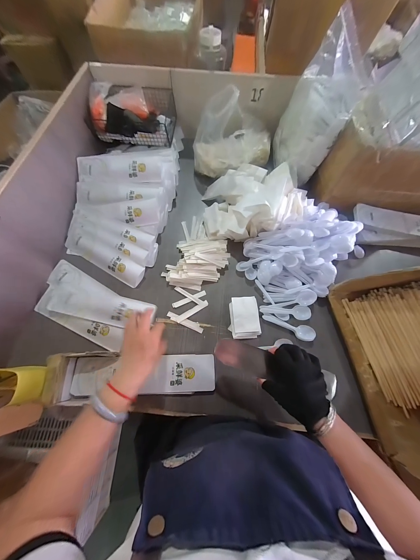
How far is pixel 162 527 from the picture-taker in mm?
180

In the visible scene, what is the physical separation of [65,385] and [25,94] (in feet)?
3.291

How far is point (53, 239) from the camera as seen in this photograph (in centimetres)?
54.0

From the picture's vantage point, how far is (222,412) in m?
0.437

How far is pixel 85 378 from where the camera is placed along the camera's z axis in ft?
1.462

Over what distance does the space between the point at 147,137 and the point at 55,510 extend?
0.880 m

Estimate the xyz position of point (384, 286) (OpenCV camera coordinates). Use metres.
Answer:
(0.448, 0.016, 0.490)

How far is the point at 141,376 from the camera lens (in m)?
0.336

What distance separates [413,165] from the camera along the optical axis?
48.3 cm

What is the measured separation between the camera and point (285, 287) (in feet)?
1.711

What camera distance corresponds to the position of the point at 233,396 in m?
0.449

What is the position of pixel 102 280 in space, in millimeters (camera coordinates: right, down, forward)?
(-307, 0, 544)

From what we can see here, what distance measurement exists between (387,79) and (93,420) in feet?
3.344

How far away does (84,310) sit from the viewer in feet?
1.633

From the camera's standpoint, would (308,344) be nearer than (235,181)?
Yes

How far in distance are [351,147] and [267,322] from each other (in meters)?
0.492

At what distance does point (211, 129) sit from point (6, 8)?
1.911 meters

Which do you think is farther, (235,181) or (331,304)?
(235,181)

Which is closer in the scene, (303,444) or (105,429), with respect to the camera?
(303,444)

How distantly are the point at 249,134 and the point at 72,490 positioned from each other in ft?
3.079

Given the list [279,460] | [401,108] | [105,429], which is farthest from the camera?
[401,108]

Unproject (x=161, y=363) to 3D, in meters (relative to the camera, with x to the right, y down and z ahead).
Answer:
(-0.116, 0.202, 0.459)

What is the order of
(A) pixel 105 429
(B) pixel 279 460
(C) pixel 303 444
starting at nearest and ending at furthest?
1. (B) pixel 279 460
2. (C) pixel 303 444
3. (A) pixel 105 429
